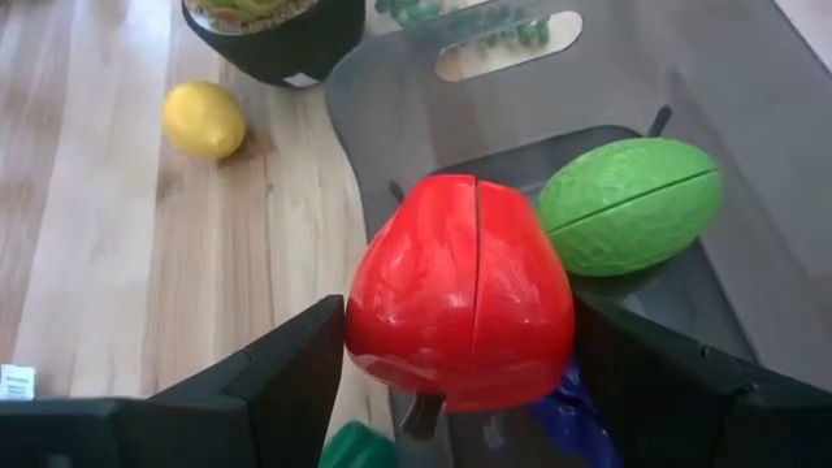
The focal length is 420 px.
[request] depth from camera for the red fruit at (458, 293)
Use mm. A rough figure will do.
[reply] 87 millimeters
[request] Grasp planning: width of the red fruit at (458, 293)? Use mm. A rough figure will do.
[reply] 51 millimeters
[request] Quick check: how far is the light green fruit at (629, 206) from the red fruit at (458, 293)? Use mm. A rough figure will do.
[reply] 85 millimeters
